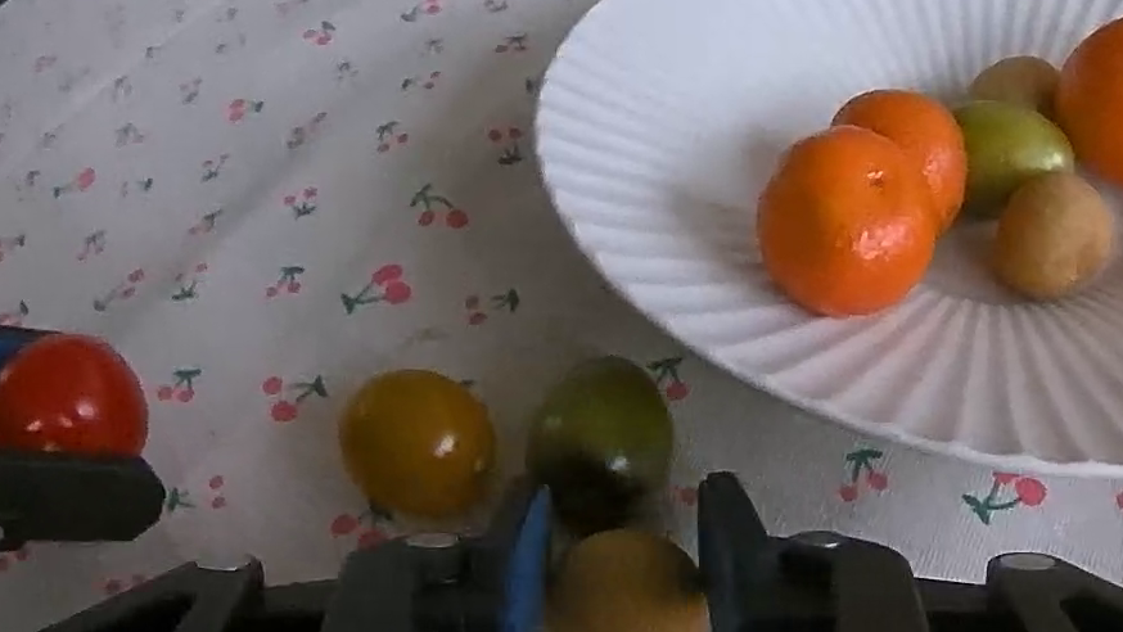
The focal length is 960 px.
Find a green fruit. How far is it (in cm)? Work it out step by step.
Location: (600, 443)
Opposite edges: (560, 379), (637, 503)
Size in the image = √((637 − 560)² + (503 − 379)²) = 146 px
True size ≈ 2.8 cm
Depth = focal length × true size ÷ size in the image = 960 × 2.8 ÷ 146 = 18.4 cm
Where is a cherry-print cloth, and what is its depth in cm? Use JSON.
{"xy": [243, 148], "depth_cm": 29.8}
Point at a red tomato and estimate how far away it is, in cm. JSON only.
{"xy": [64, 391], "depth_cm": 16.1}
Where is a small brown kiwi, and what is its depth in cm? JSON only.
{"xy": [1058, 229], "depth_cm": 18.8}
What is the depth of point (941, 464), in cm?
17.6
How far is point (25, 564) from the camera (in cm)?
17.8
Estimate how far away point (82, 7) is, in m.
0.42
